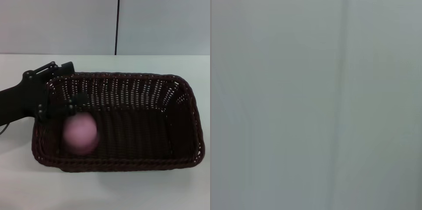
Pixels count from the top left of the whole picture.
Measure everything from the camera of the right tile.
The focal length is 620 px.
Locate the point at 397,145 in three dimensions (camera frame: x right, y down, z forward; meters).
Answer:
(0.117, 0.058, 0.896)

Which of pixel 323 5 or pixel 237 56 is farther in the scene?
pixel 323 5

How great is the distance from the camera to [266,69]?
54.1cm

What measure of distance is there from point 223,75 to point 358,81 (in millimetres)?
290

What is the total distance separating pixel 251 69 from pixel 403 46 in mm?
417

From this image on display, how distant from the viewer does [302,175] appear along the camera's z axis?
619 millimetres

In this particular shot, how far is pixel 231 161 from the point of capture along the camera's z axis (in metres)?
0.497

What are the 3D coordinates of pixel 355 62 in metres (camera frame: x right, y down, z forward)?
(0.045, -0.050, 0.730)

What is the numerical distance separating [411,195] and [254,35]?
1.731 feet

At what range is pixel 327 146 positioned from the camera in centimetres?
67.3

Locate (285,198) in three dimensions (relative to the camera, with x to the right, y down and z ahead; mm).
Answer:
(-29, 89, 588)

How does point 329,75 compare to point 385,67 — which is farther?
point 385,67

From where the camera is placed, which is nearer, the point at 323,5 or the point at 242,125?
the point at 242,125

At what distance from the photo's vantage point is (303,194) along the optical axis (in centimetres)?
62.3

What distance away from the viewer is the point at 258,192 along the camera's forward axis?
0.539 m

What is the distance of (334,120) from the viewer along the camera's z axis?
2.253 feet

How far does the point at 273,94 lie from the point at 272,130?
0.108ft

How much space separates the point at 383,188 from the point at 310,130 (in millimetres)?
253

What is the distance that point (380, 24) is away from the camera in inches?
31.58

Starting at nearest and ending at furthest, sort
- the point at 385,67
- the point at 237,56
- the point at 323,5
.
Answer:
the point at 237,56, the point at 323,5, the point at 385,67

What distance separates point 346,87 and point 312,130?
0.095 metres

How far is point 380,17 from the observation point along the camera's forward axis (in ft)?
2.627

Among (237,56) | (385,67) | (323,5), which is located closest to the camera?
(237,56)
